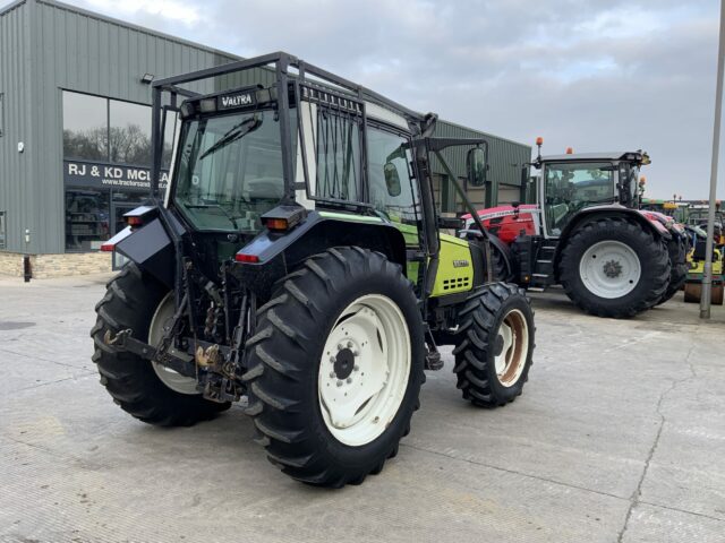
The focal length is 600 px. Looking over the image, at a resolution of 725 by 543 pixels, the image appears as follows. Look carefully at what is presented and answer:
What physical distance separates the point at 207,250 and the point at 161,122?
3.50ft

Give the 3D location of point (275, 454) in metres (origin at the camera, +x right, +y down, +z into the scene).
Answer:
(-0.45, 0.96, 3.16)

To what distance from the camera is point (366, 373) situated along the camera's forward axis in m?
3.82

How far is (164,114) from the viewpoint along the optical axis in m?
4.26

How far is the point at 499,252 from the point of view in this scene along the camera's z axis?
11.1 metres

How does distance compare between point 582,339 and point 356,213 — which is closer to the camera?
point 356,213

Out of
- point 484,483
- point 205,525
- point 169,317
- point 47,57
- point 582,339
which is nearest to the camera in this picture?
point 205,525

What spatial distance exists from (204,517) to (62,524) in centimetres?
69

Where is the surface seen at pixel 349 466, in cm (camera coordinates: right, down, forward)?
(-7, 109, 338)

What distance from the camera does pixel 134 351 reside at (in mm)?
3844

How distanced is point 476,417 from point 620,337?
4.58m

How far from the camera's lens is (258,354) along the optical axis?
311cm

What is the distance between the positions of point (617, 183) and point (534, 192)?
5.78 ft

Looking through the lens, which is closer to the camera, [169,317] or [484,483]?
[484,483]

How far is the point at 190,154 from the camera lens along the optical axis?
4.20 meters

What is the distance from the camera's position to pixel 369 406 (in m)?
3.81

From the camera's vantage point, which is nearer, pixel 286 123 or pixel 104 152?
pixel 286 123

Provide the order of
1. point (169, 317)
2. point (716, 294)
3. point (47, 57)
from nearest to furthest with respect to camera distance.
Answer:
point (169, 317)
point (716, 294)
point (47, 57)

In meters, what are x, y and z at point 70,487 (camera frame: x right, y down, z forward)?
(-1.67, 1.23, 3.46)

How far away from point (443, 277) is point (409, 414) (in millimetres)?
1507

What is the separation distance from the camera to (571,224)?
10750mm

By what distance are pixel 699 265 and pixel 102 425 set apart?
11779 millimetres

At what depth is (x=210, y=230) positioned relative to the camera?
3941mm
